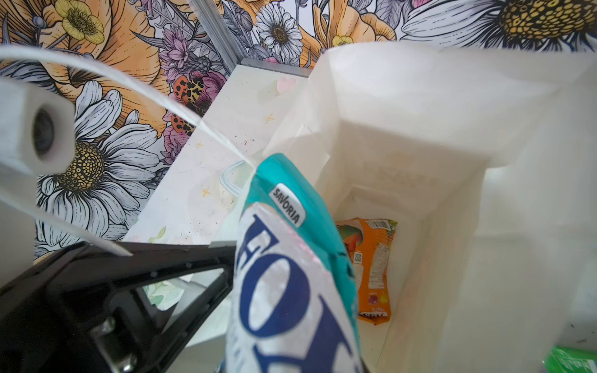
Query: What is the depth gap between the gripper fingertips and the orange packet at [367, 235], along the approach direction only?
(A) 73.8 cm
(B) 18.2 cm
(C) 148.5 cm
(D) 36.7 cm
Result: B
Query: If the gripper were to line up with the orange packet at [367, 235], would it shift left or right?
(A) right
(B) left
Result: A
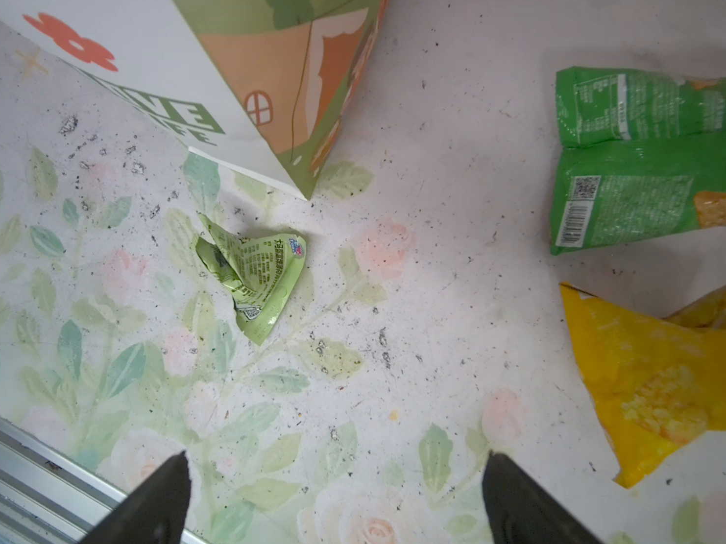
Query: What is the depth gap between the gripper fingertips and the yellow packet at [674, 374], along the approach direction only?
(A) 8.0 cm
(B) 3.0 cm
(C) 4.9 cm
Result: A
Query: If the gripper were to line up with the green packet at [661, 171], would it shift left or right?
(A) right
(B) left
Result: A
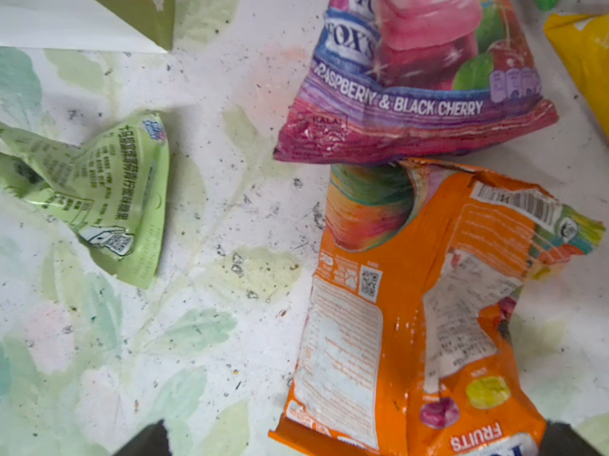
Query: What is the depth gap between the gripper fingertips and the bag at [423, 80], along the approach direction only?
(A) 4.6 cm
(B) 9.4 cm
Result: B
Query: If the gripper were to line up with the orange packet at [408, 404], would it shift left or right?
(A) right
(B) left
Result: A
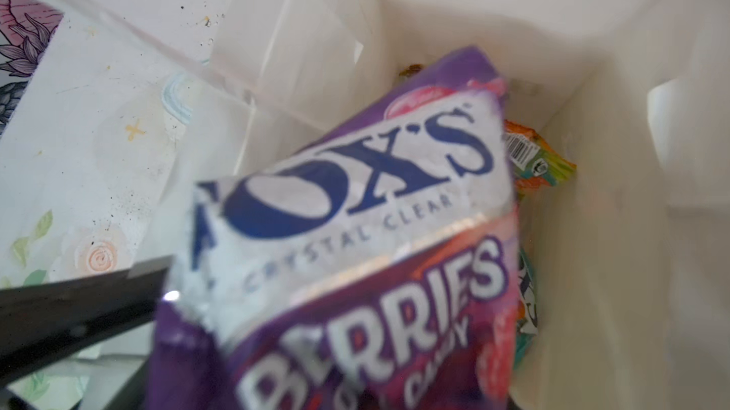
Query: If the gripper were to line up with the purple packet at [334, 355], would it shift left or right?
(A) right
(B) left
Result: B
